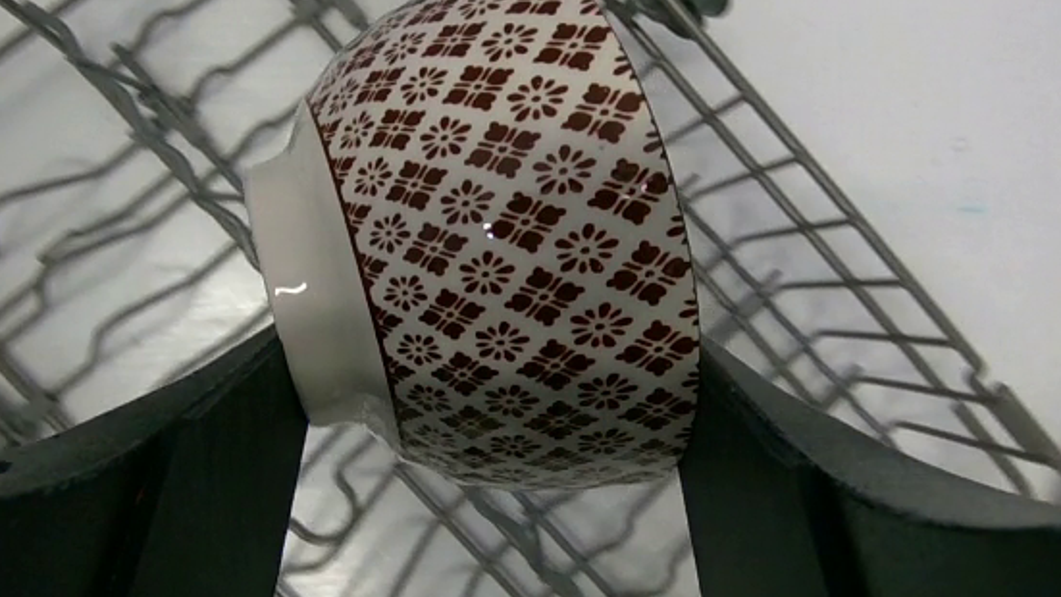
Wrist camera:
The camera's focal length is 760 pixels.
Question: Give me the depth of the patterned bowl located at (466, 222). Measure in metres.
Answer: 0.106m

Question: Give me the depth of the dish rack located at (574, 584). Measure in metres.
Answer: 0.333m

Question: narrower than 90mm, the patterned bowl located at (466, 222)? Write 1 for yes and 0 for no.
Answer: 1

